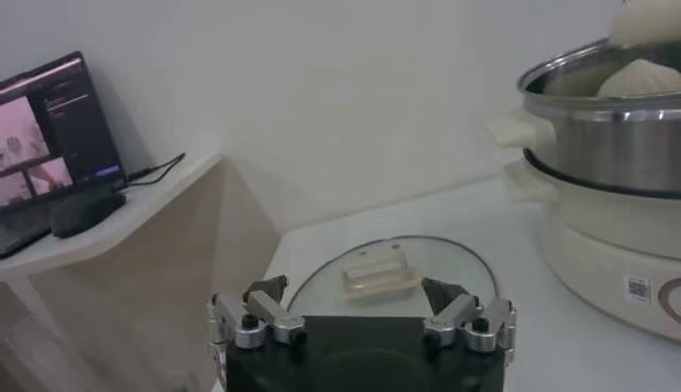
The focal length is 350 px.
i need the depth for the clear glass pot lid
approx. 44.0 centimeters

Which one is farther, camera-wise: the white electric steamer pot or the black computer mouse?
the black computer mouse

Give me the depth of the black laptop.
approx. 67.8 centimeters

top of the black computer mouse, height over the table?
approx. 23.8 centimeters

